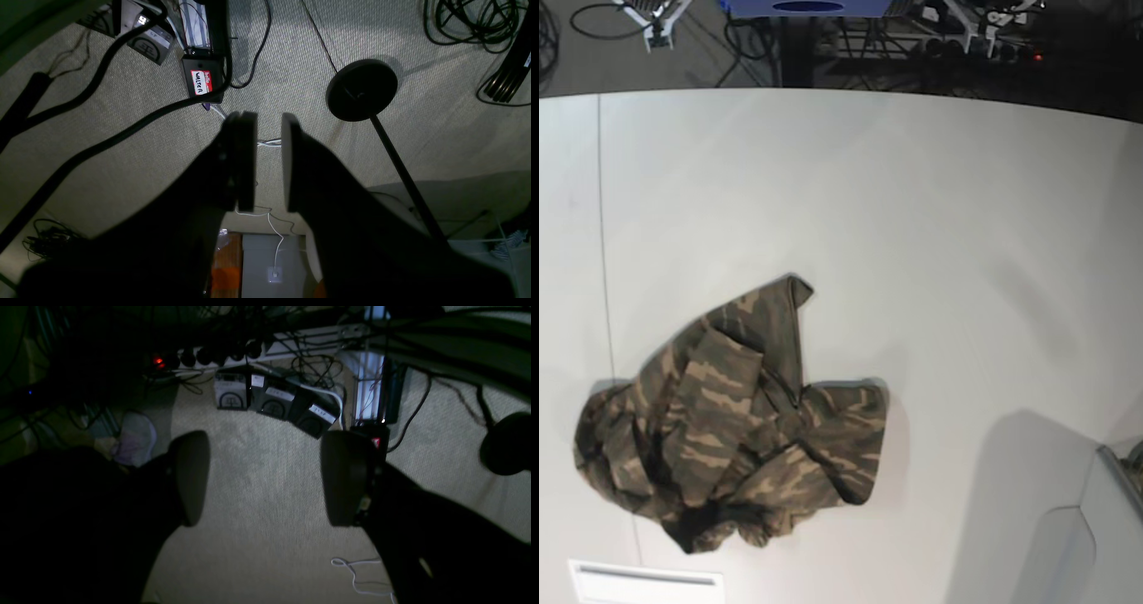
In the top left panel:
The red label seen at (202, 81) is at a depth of 610 mm.
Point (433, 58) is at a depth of 672 mm.
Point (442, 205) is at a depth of 1242 mm.
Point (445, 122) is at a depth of 840 mm.
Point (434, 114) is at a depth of 815 mm.
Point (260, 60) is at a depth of 665 mm.
